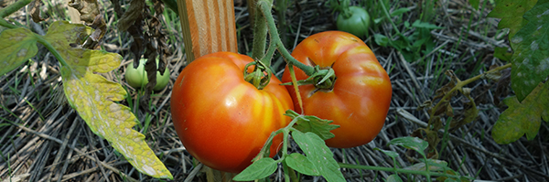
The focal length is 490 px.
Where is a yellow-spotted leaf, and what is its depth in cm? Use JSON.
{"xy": [101, 97], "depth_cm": 31.8}
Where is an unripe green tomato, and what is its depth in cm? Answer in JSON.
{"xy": [141, 76], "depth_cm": 63.7}
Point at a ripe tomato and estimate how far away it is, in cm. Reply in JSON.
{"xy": [226, 112], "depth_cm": 35.9}
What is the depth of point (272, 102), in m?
0.38
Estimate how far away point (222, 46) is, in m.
0.44
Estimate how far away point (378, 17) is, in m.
0.79
